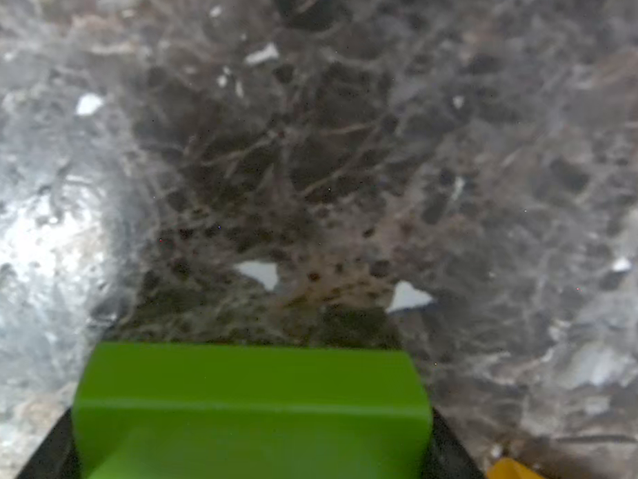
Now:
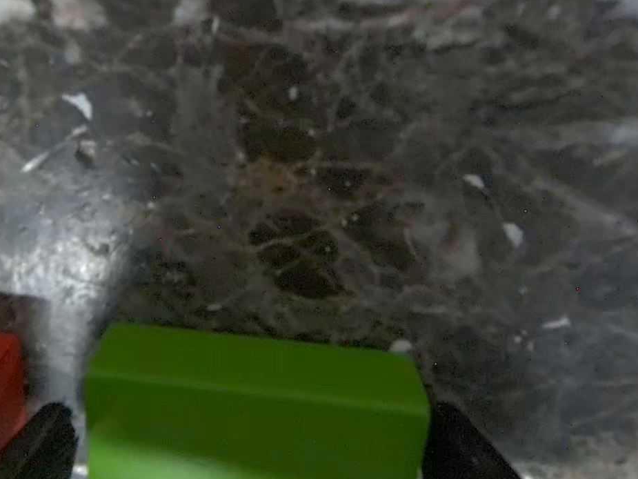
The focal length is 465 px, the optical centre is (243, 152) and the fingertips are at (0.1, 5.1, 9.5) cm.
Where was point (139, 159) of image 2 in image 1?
out of view
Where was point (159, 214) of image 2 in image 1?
out of view
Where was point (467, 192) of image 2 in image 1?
out of view
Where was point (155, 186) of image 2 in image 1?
out of view
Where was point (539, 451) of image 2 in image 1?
[278, 228]
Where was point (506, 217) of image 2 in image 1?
out of view
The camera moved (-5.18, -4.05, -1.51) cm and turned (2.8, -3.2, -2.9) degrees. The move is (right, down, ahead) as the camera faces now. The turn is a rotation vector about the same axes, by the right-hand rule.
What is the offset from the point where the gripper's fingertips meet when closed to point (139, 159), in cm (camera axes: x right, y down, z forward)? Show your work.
In image 1: out of view, so can't triangulate
Estimated depth ≈ 8.6 cm
Right of the camera = (x − centre x) × depth / focal length = (139 − 243) × 8.6 / 465 = -1.9 cm
Down from the camera = (y − centre y) × depth / focal length = (159 − 152) × 8.6 / 465 = 0.1 cm
Offset = (right, down, depth) − fingertips = (-1.9, 0.1, 8.6) − (0.1, 5.1, 9.5) = (-2.0, -5.0, -0.9) cm
Between the fingers? no
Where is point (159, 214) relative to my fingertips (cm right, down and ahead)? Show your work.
In image 1: out of view, so can't triangulate
Estimated depth ≈ 8.9 cm
Right of the camera = (x − centre x) × depth / focal length = (159 − 243) × 8.9 / 465 = -1.6 cm
Down from the camera = (y − centre y) × depth / focal length = (214 − 152) × 8.9 / 465 = 1.2 cm
Offset = (right, down, depth) − fingertips = (-1.6, 1.2, 8.9) − (0.1, 5.1, 9.5) = (-1.7, -3.9, -0.6) cm
Between the fingers? no
